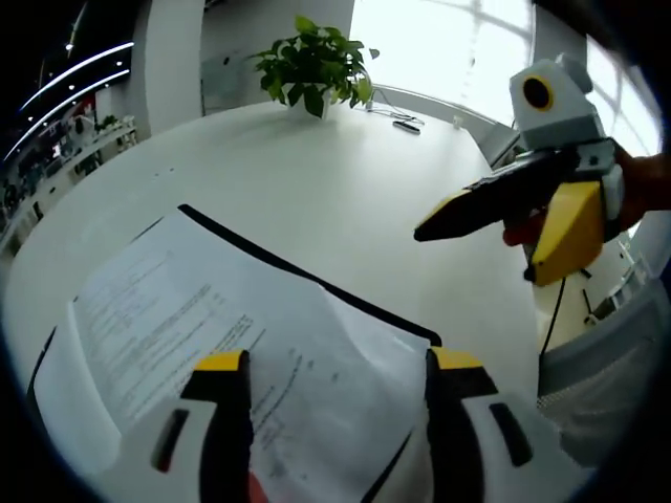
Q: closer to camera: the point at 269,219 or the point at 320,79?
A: point at 269,219
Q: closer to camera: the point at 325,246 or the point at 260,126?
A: point at 325,246
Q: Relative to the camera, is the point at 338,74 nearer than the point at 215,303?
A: No.
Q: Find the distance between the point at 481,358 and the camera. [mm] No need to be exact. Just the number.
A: 131
